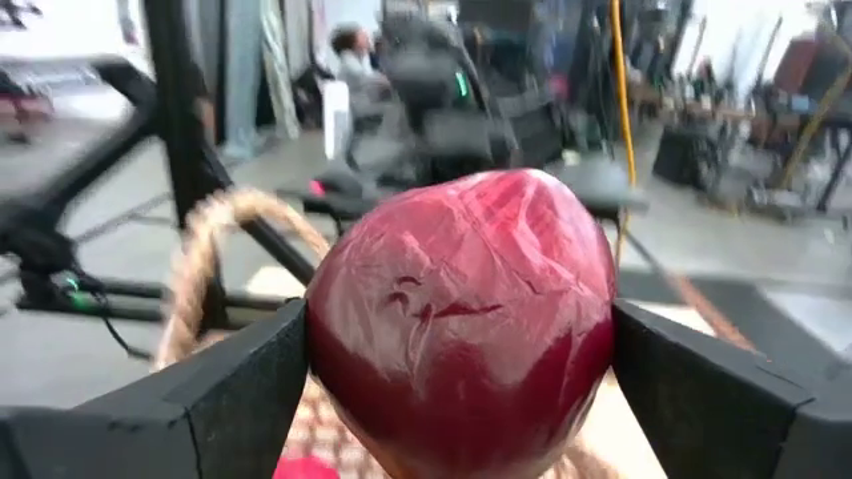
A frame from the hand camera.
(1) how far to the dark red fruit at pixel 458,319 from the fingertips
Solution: I estimate 2.6 centimeters.
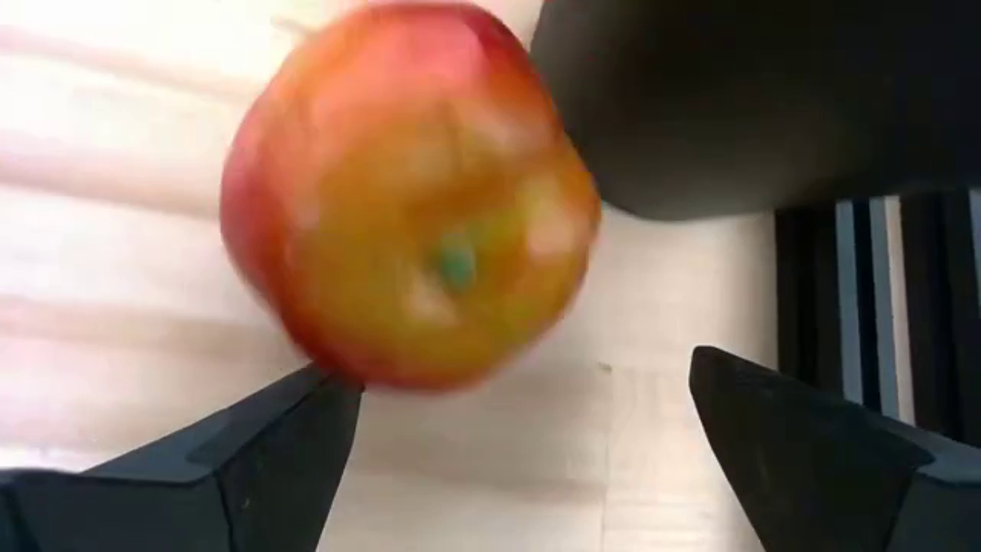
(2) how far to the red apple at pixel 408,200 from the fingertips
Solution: I estimate 5.1 centimeters.
